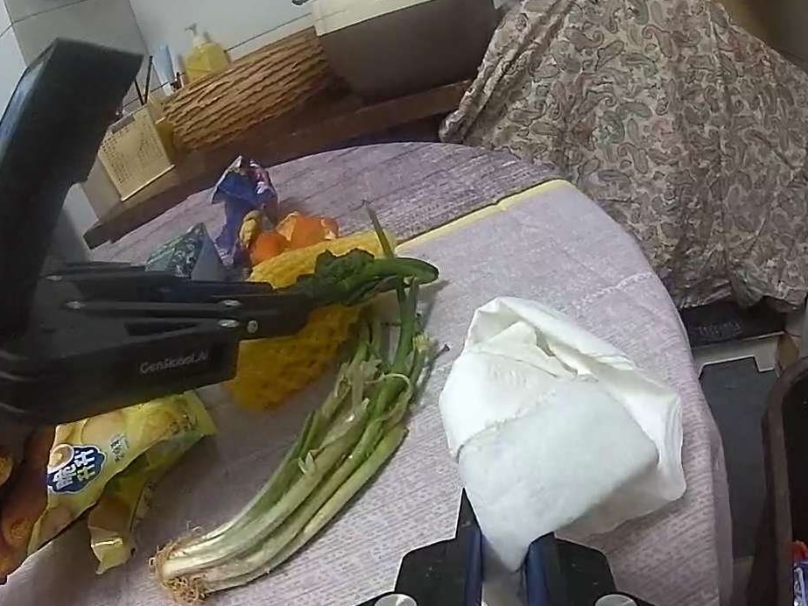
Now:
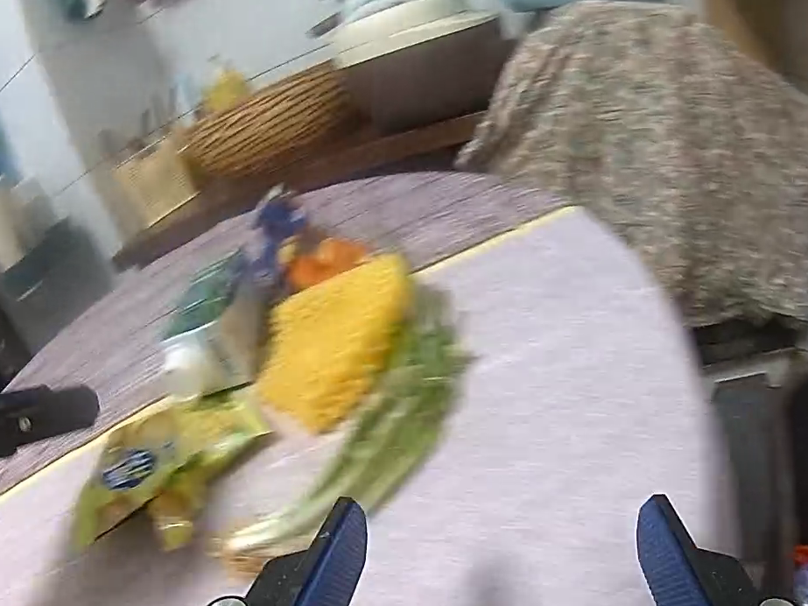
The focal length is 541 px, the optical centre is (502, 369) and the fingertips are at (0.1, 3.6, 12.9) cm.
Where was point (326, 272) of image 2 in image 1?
[287, 249]
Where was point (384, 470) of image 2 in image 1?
[340, 483]
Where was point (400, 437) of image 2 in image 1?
[358, 444]
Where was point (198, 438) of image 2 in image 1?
[145, 436]
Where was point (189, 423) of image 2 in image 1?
[138, 418]
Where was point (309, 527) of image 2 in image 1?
[251, 549]
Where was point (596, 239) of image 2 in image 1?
[582, 217]
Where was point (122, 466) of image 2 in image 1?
[69, 465]
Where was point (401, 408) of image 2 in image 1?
[359, 410]
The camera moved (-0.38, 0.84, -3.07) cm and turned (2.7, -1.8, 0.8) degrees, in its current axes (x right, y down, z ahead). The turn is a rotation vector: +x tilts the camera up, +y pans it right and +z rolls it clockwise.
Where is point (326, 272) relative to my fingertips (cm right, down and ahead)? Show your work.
Match in image 1: (287, 249)
Lens distortion: too large to triangulate
Estimated depth ≈ 34.1 cm
Right of the camera ≈ -11.6 cm
Down from the camera ≈ -6.4 cm
From the fingertips = (right, down, depth) - fingertips = (-11.6, -6.4, 34.1) - (0.1, 3.6, 12.9) = (-11.7, -10.0, 21.2) cm
Between the fingers? no
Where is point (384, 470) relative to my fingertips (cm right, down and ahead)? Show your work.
Match in image 1: (340, 483)
Lens distortion: small
Corrected for the turn = (340, 483) rotated by (-2.7, 1.8, -0.8) degrees = (358, 511)
Shift in y = 511 - 470 = 41 px
Pixels from centre = 511 - 369 = 142 px
Depth = (focal length × move down - pixels from centre × move ahead) / shift = (541 × 0.84 - 142 × (-3.07)) / 41 = (454.44 - (-435.94)) / 41 = 890.38 / 41 = 21.7 cm
Right of the camera ≈ -4.9 cm
Down from the camera ≈ 4.2 cm
From the fingertips = (right, down, depth) - fingertips = (-4.9, 4.2, 21.7) - (0.1, 3.6, 12.9) = (-5.0, 0.6, 8.8) cm
Between the fingers? no
